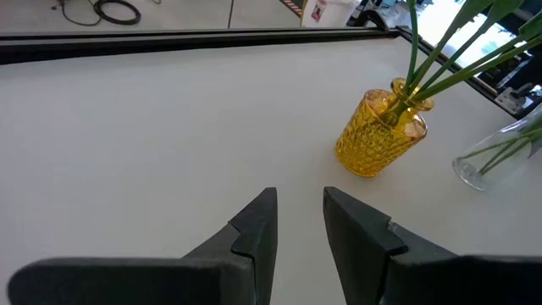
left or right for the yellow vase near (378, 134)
Right, as far as I can tell.
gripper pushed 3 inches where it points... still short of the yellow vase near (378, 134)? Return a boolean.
true
